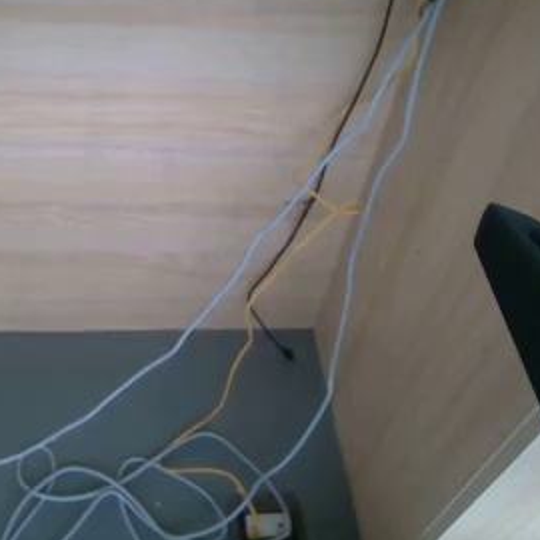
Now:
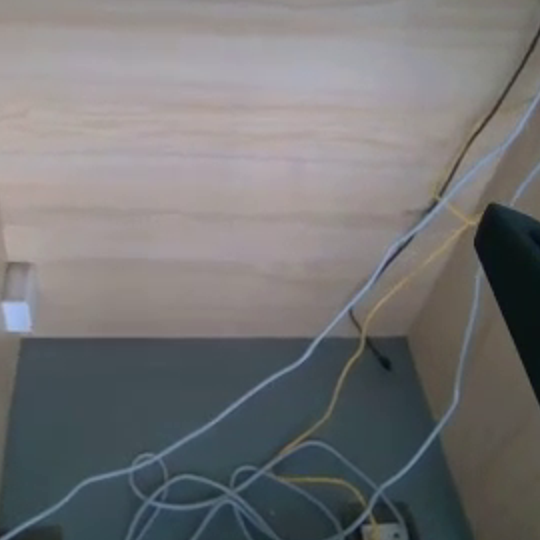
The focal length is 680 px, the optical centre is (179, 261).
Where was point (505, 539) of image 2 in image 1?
[381, 529]
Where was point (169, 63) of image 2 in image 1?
[19, 51]
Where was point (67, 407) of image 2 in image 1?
out of view
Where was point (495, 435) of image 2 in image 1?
[374, 424]
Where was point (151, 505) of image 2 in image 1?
[34, 496]
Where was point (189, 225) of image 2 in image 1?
[70, 215]
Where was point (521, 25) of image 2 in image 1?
[370, 10]
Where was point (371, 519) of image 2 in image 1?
[250, 508]
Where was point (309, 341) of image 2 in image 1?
[213, 333]
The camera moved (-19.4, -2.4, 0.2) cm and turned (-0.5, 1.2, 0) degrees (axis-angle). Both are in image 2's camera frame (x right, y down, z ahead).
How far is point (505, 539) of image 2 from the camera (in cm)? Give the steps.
In image 1: (381, 529)
Lens distortion: small
Without the rotation = (381, 529) rotated by (0.5, -1.2, 0) degrees = (365, 521)
Disparity in x = 365 - 505 = -140 px
Pixels from centre = 365 - 179 = 186 px
Depth = (focal length × move right - pixels from centre × move ahead) / disparity = (680 × (-19.4) - 186 × 0.2) / (-140) = (-13192 - 37.2) / (-140) = -13229.2 / (-140) = 94.5 cm
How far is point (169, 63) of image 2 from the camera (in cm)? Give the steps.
In image 1: (19, 51)
Lens distortion: small
Without the rotation = (19, 51) rotated by (0.5, -1.2, 0) degrees = (3, 43)
Disparity in x = 3 - 169 = -166 px
Pixels from centre = 3 - 179 = -176 px
Depth = (focal length × move right - pixels from centre × move ahead) / disparity = (680 × (-19.4) - (-176) × 0.2) / (-166) = (-13192 - (-35.2)) / (-166) = -13156.8 / (-166) = 79.3 cm
